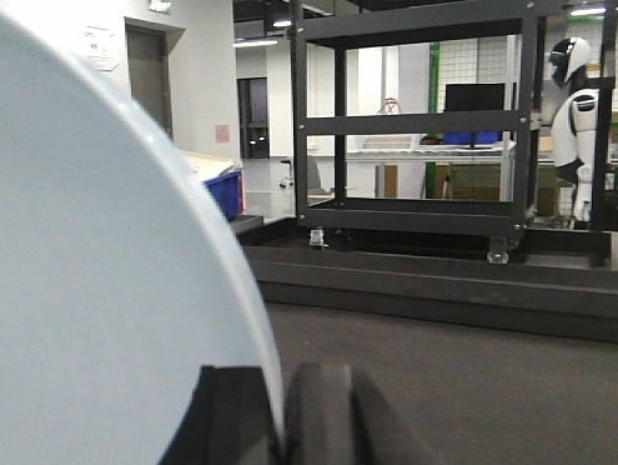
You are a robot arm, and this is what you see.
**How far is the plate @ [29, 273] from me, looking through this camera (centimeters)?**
14.0 centimeters.

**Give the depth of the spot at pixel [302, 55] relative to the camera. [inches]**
64.6 inches.

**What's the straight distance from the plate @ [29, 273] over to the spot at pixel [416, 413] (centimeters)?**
68.7 centimeters.

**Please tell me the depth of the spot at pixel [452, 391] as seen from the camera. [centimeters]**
81.8 centimeters.

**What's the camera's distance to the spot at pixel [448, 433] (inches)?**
28.2 inches.

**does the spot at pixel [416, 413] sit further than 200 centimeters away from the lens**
No.

